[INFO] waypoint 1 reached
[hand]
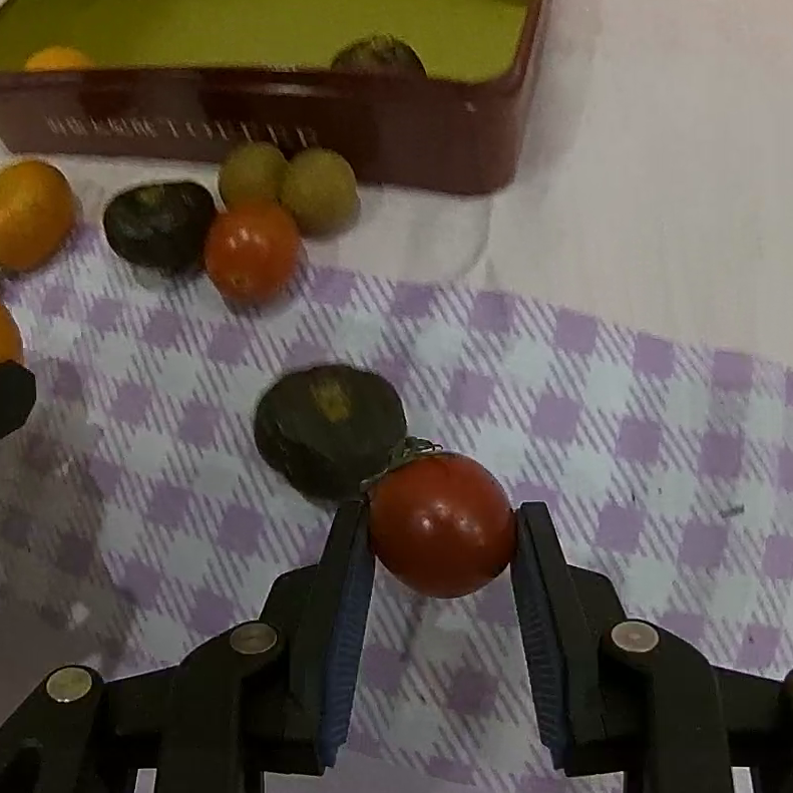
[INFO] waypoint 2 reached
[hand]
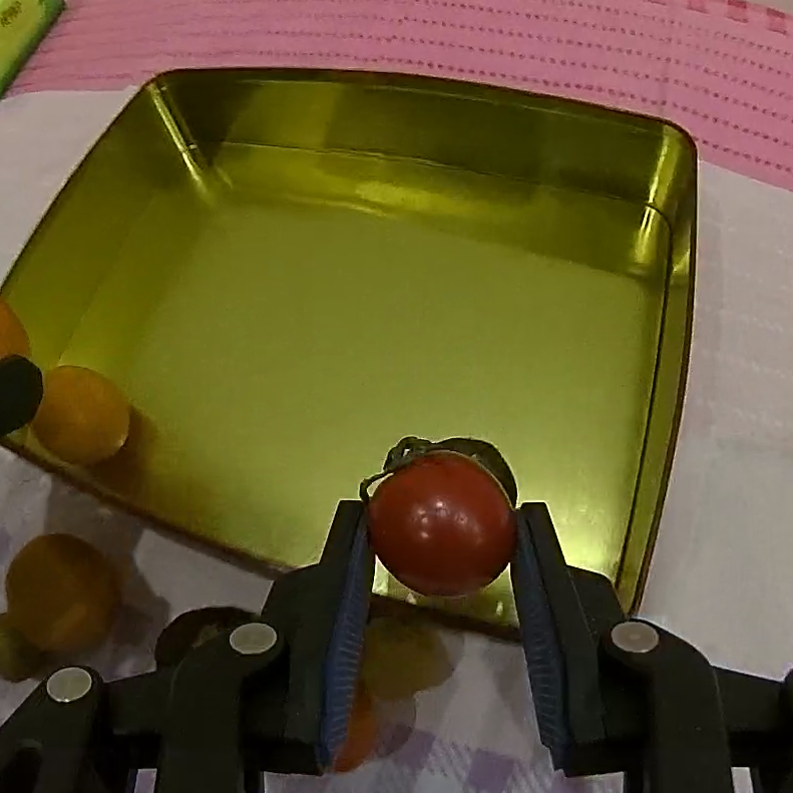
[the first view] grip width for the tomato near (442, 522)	0.028 meters
